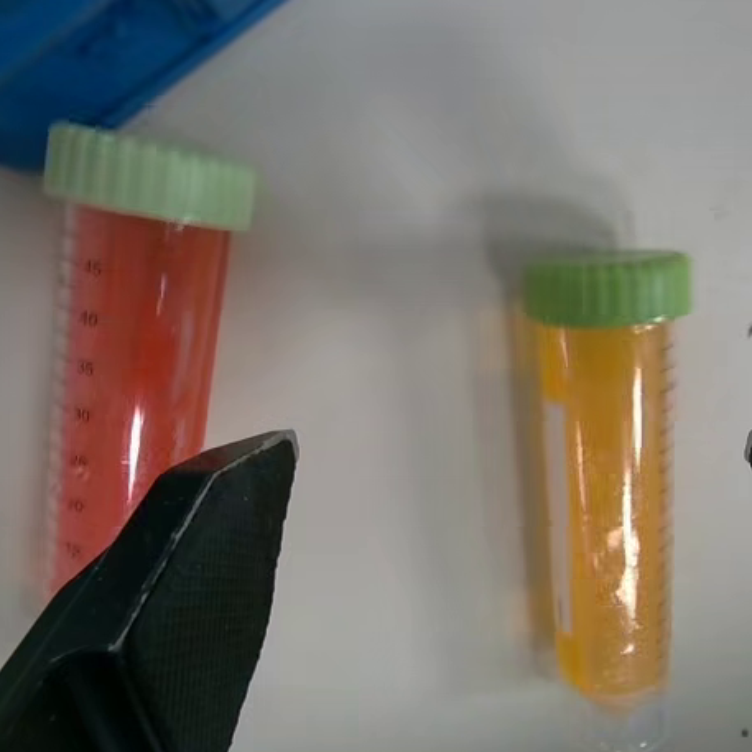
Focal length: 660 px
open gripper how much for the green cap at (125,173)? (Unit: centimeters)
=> 1.3 cm.
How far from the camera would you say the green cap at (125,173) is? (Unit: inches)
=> 4.3 in.
